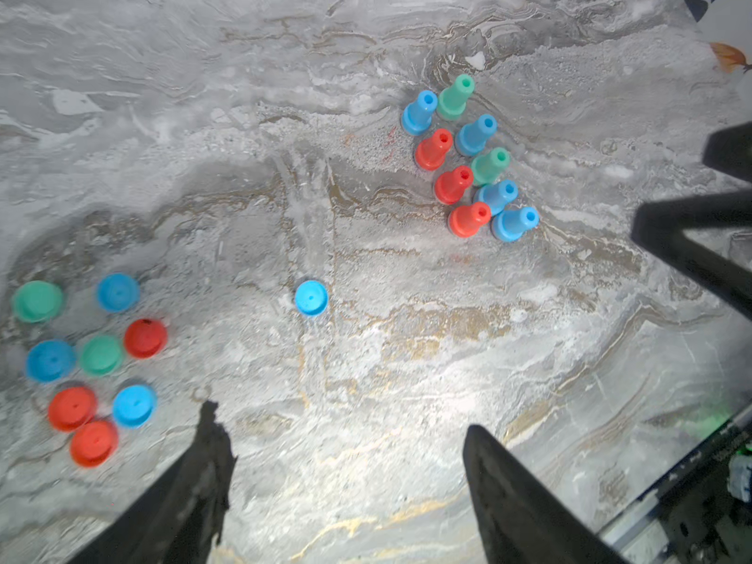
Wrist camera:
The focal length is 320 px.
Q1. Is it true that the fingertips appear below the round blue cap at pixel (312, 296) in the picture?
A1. Yep

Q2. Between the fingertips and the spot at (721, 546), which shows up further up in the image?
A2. The fingertips

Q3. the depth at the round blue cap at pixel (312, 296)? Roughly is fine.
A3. ~0.25 metres

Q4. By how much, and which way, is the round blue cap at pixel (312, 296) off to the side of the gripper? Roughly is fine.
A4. 0.03 metres left

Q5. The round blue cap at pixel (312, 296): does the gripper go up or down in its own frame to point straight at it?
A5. Down

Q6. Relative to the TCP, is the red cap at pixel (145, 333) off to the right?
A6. Nope

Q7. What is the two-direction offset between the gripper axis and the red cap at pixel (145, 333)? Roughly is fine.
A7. 0.14 metres left and 0.06 metres down

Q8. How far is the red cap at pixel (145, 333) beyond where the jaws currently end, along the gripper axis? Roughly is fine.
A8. ~0.12 metres

